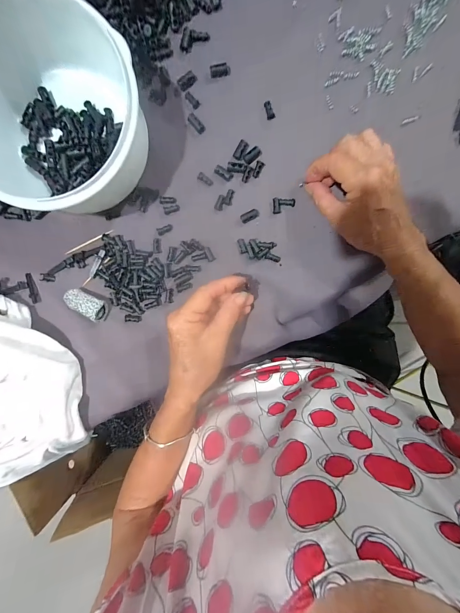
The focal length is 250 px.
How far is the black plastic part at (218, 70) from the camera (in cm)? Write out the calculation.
Edges: (209, 70), (230, 70)
True size ≈ 2.2 cm
Apparent size = 230 - 209 = 21 px
Distance from the camera = focal length · true size / apparent size = 250 · 2.2 / 21 = 26.2 cm
